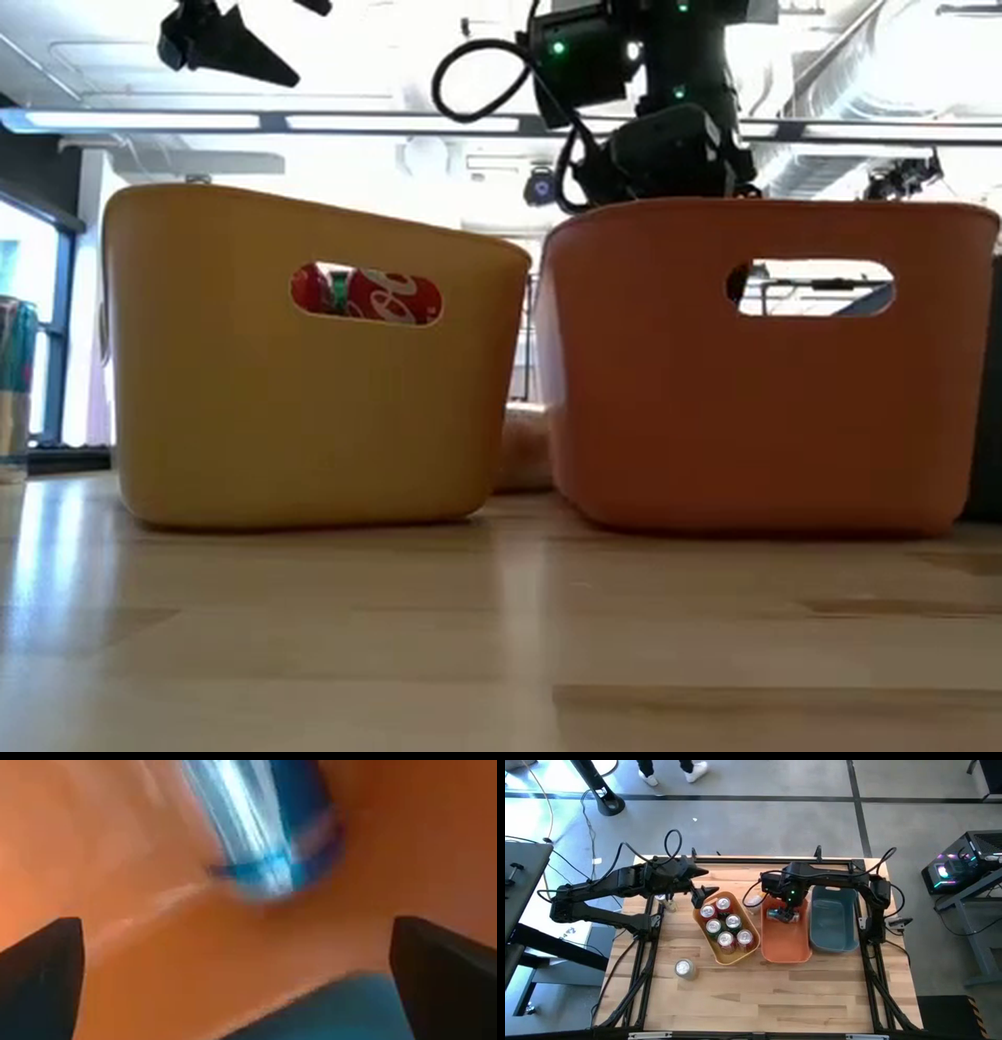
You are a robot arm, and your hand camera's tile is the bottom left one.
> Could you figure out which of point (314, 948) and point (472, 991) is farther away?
point (314, 948)
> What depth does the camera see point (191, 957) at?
22.7 cm
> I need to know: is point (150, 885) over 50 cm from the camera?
no
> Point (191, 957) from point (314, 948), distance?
5.6 cm
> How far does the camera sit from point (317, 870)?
20.1 cm
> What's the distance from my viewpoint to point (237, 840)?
18.5 cm
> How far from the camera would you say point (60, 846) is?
22.7 cm
